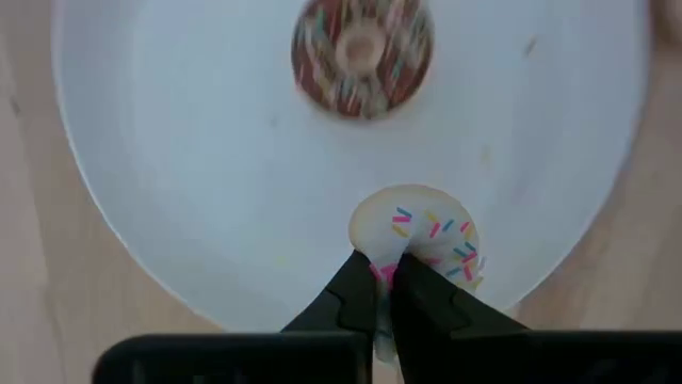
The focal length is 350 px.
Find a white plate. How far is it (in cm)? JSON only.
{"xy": [230, 176], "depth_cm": 14.7}
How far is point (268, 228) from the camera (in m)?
0.153
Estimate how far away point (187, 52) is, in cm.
13.3
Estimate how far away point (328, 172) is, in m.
0.143
